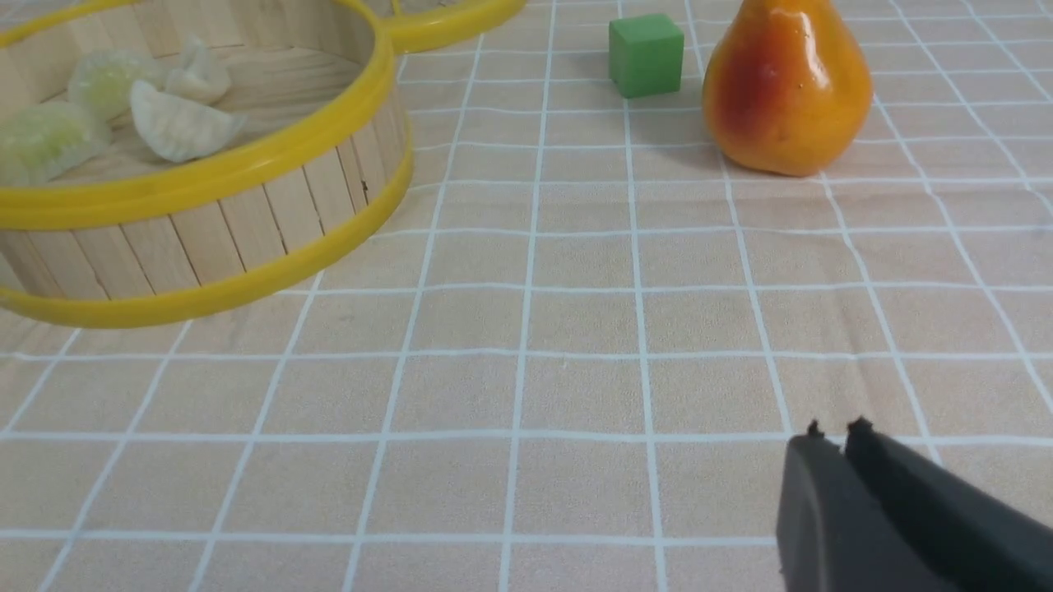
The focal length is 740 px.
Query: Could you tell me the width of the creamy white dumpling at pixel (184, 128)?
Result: 3.1 centimeters.
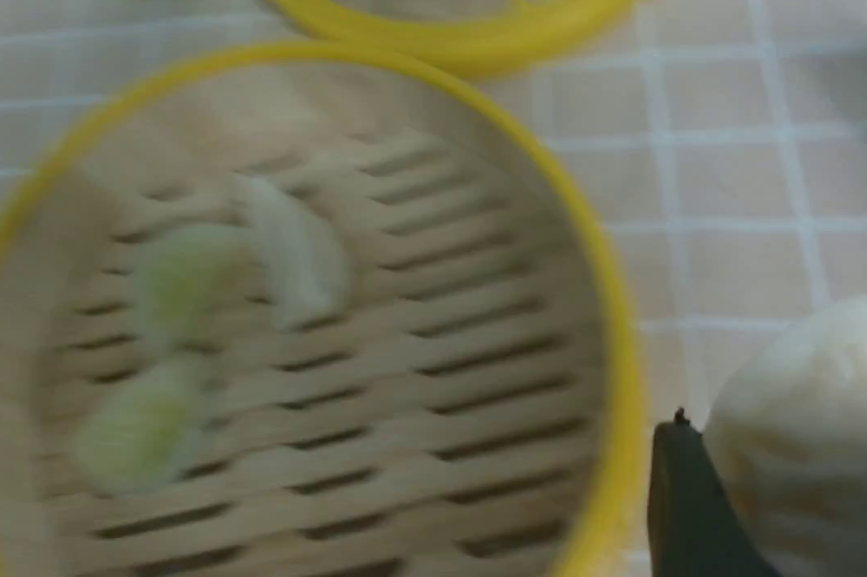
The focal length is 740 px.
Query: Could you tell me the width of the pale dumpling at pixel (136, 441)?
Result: 3.6 centimeters.
